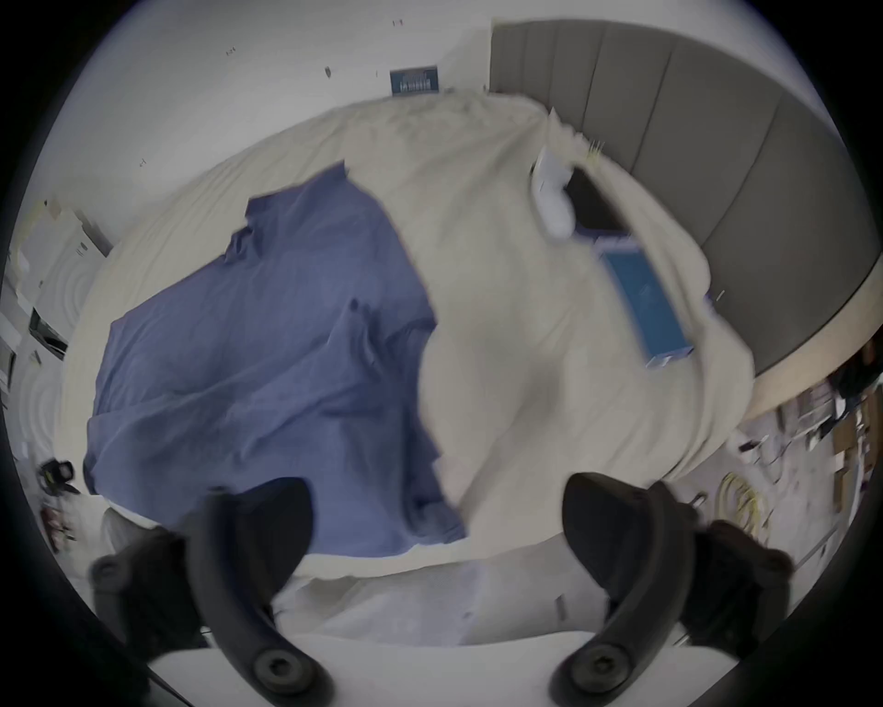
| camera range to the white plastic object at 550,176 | 24.7 centimetres |
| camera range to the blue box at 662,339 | 20.2 centimetres |
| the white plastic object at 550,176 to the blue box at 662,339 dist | 22.2 centimetres |
